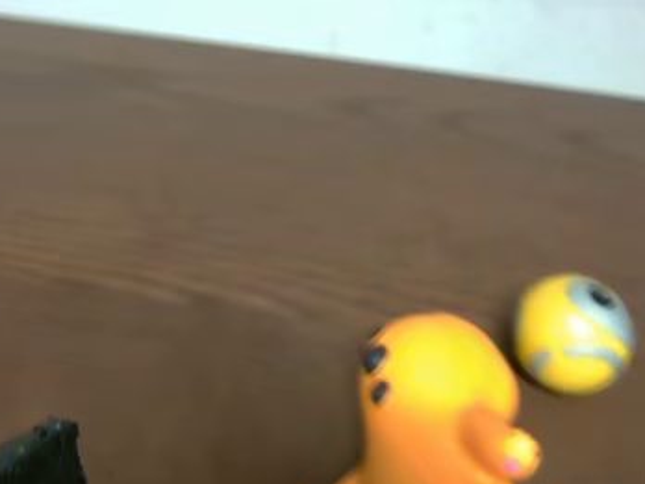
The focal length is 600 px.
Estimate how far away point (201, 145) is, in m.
0.452
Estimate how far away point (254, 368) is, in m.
0.301
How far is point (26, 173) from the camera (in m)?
0.406
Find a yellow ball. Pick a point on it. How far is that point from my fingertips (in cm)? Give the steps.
Where the fingertips would meet: at (354, 455), depth ≈ 9.5 cm
Yellow ball: at (575, 332), depth ≈ 27.5 cm
Ahead = object depth − fingertip depth = 27.5 − 9.5 = 18.0 cm
Right of the fingertips ≈ 9.9 cm
Down from the fingertips ≈ 0.8 cm
Straight-line distance = √(ahead² + right² + down²) = √(18.0² + 9.9² + 0.8²) = 20.6 cm
